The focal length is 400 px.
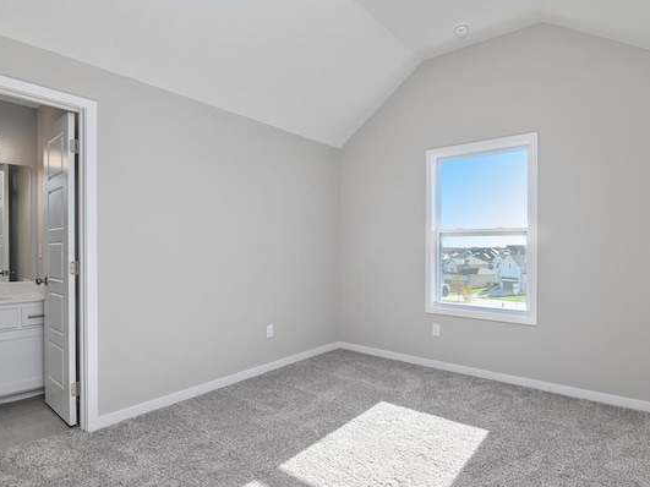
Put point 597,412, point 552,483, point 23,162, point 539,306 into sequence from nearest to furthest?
1. point 552,483
2. point 597,412
3. point 539,306
4. point 23,162

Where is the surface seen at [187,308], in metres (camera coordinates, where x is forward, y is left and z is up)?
(3.30, 1.12, -0.54)

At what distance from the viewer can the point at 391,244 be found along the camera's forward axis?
434cm

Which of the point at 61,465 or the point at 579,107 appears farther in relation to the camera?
the point at 579,107

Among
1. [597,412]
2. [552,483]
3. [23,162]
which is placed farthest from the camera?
[23,162]

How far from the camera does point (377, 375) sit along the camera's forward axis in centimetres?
378

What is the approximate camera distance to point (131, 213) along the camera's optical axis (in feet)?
9.69

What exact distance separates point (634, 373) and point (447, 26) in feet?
10.4

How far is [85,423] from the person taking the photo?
273 cm

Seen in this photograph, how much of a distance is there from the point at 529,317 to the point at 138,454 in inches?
123

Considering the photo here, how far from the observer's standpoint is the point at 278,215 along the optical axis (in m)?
4.08

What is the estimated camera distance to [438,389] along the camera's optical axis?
337cm

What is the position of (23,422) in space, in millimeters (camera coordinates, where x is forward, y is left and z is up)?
(2935, 2154, -1288)

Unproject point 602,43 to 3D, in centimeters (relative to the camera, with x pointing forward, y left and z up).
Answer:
(302, -218, 157)

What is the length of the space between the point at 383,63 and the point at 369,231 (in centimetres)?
176

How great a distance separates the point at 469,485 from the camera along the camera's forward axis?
201 cm

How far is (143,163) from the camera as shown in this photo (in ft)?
9.88

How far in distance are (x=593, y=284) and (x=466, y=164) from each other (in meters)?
1.55

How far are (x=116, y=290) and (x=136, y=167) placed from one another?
90cm

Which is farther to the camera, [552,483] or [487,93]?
[487,93]

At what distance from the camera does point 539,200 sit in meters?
3.34

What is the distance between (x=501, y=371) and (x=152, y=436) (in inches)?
114

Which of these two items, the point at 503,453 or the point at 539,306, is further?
the point at 539,306
